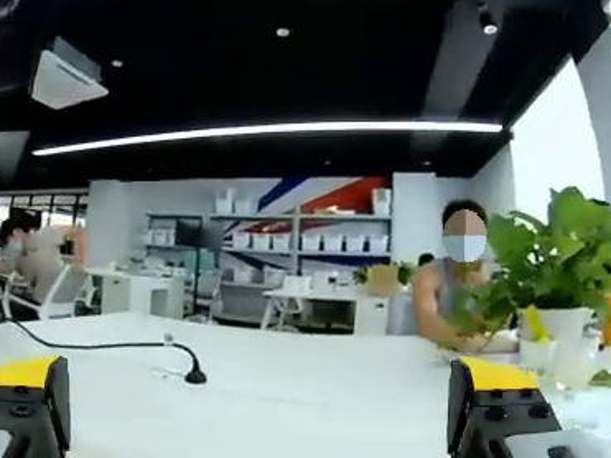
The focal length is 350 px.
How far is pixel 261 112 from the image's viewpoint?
3.785 metres

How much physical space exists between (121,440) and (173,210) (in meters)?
5.614

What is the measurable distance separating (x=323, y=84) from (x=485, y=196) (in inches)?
116.76

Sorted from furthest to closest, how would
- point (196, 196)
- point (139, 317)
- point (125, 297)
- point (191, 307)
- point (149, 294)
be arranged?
point (196, 196) > point (191, 307) > point (149, 294) > point (125, 297) > point (139, 317)

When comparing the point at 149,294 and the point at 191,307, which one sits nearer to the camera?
the point at 149,294

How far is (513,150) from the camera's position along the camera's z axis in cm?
370.4

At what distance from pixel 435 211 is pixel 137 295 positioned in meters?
4.267

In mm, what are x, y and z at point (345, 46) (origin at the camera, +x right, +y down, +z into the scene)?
(369, -1513, 2617)

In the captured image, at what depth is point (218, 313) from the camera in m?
4.807

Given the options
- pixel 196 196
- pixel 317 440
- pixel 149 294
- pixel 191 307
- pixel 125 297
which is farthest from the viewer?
pixel 196 196

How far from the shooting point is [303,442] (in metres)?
0.346

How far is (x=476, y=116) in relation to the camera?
3.661 meters

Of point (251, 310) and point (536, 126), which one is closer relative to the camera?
point (536, 126)

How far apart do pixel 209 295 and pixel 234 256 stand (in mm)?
820

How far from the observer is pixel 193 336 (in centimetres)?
88.7

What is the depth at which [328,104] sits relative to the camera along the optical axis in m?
3.608

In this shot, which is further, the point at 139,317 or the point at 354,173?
the point at 354,173

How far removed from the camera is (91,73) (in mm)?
2510

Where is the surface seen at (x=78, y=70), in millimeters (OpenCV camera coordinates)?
(-1978, -1400, 2340)

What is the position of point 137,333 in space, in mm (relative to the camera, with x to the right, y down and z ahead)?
(-444, 291, 828)

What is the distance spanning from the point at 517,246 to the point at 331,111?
3.402 metres

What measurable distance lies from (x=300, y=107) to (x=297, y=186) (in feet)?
6.178

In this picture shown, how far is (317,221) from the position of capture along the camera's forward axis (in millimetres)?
5248
